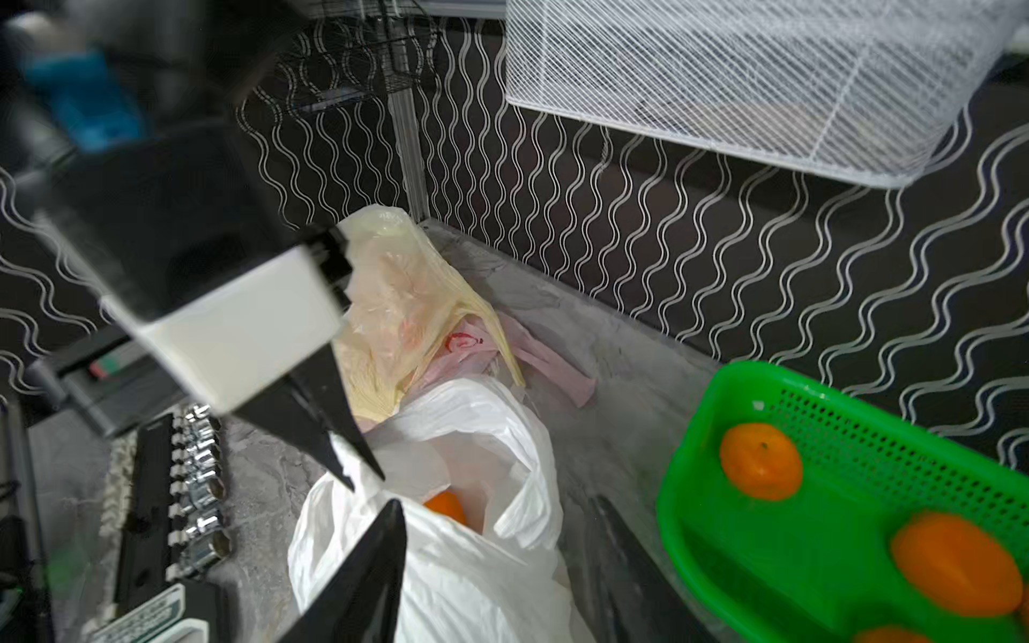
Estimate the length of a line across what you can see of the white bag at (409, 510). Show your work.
Physical span ~ 13.3 cm
Endpoints: (300, 513), (560, 508)
Apparent span = sqrt((560 - 300)**2 + (513 - 508)**2) = 260 px
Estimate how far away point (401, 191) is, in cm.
87.3
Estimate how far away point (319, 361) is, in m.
0.144
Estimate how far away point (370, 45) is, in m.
0.664
